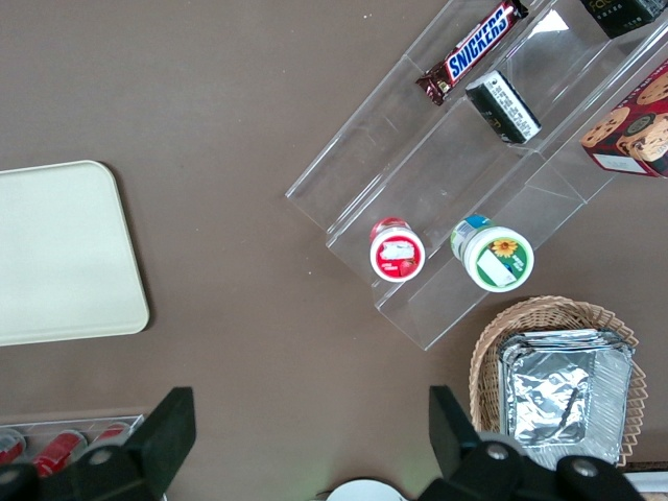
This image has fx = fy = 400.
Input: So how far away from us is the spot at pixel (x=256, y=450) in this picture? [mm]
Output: 681 mm
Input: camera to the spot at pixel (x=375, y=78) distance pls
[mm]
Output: 520 mm
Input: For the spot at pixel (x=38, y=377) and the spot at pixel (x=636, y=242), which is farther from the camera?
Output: the spot at pixel (x=38, y=377)
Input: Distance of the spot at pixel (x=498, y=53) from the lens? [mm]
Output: 472 mm
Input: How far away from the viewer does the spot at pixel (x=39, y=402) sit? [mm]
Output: 676 mm
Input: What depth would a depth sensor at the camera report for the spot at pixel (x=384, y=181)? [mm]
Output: 553 mm
